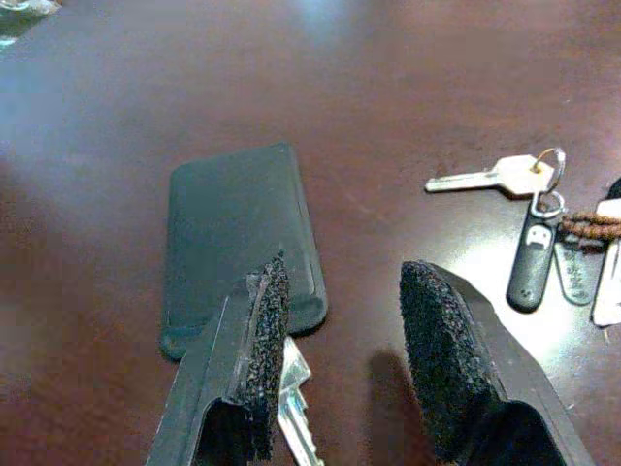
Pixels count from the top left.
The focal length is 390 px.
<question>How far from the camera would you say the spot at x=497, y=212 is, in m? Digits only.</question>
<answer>0.150</answer>
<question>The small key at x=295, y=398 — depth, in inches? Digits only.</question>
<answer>4.7</answer>
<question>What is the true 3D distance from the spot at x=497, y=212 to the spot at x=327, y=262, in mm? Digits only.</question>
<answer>68</answer>
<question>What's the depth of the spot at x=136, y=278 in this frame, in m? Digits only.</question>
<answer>0.161</answer>
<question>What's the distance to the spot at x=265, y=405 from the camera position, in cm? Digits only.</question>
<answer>7.0</answer>
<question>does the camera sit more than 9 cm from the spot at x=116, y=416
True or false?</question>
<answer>True</answer>
